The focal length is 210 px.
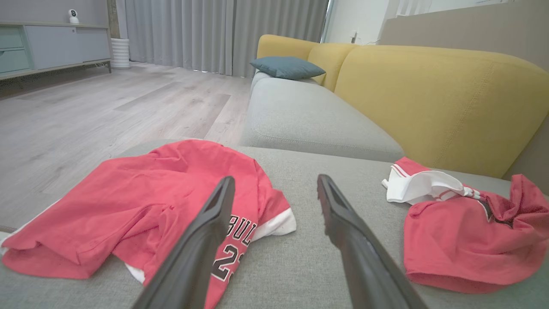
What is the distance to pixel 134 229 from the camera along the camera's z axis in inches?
8.07

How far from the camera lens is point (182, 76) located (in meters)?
2.847

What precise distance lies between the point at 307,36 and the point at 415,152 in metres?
3.255

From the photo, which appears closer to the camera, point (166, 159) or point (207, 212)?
point (207, 212)

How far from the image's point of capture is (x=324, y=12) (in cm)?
314.6

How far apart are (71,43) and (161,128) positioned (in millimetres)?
1512

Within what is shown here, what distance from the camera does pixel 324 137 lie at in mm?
667

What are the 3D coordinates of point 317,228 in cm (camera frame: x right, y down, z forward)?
(5.4, 8.2, 26.9)

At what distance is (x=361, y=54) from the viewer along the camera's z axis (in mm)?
1249

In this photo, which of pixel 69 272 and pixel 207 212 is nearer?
pixel 207 212

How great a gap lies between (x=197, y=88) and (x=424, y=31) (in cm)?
212.6

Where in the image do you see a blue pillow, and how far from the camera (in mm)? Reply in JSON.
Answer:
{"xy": [288, 66], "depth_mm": 1624}

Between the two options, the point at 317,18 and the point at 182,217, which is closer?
the point at 182,217

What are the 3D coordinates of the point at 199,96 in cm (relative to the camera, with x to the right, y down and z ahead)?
(-76.2, -68.2, 210.0)

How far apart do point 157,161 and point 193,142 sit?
0.060 metres

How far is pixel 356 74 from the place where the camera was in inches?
49.46

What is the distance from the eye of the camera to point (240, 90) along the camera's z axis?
8.538 feet

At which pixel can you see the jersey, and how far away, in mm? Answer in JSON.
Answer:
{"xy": [149, 193], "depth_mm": 254}

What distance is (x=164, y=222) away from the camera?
0.195 metres
